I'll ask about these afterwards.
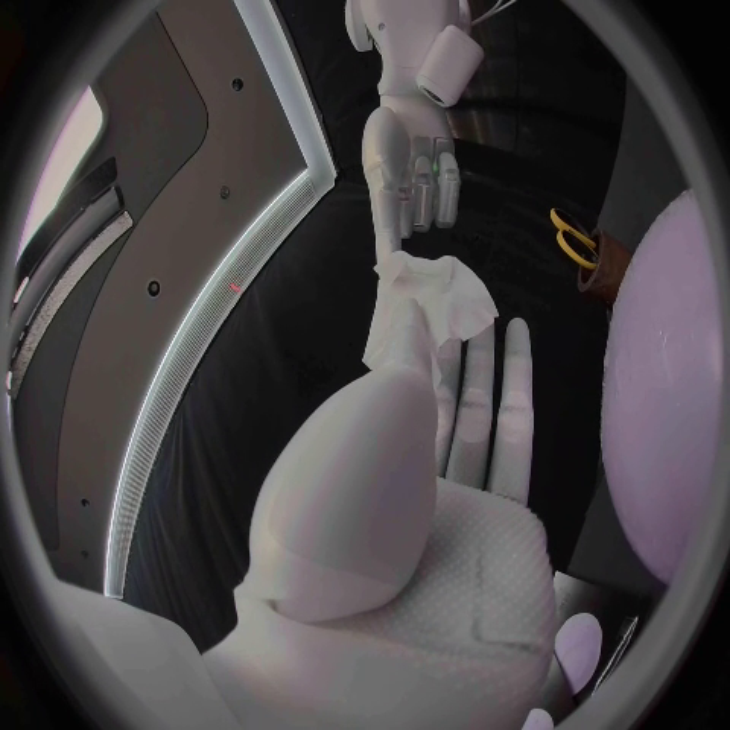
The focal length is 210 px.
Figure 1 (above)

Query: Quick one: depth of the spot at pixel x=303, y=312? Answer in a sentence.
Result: The camera is 0.871 metres from the spot at pixel x=303, y=312.
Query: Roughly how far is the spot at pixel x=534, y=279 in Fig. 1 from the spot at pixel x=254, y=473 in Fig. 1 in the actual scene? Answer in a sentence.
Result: The distance is about 1.177 metres.
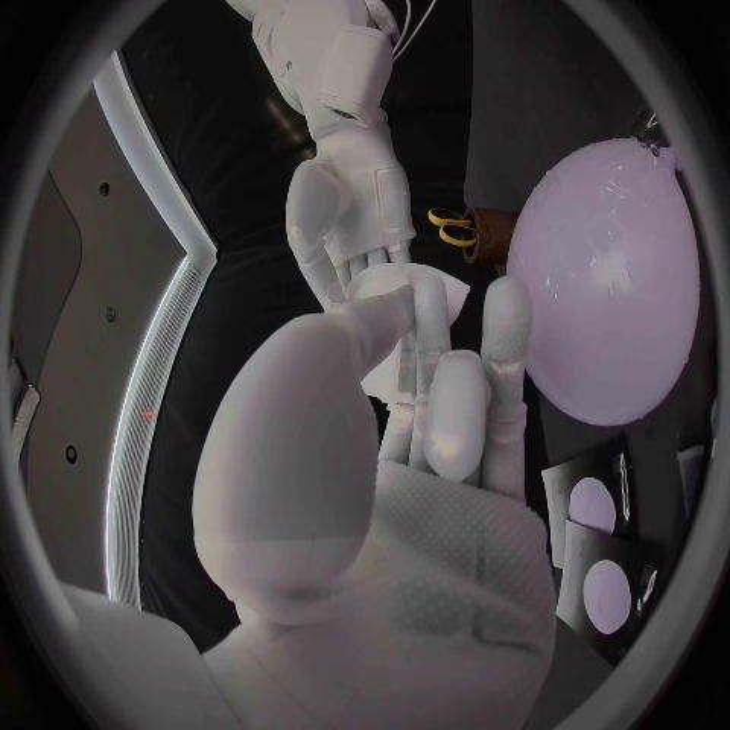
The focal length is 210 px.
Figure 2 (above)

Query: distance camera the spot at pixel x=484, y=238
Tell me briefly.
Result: 0.268 metres from the camera.
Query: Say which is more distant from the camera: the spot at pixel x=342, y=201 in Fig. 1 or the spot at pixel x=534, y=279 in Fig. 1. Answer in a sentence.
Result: That's the spot at pixel x=342, y=201 in Fig. 1.
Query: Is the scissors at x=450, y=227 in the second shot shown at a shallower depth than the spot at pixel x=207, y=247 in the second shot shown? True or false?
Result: true
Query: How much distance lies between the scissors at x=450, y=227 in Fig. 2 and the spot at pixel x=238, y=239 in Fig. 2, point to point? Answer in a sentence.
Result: It comes to 1.384 metres.
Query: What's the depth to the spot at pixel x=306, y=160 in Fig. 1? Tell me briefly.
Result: About 1.048 metres.
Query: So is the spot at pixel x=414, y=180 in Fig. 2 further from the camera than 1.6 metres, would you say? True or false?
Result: false
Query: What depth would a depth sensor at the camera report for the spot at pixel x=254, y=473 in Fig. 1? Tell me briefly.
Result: 0.679 metres from the camera.
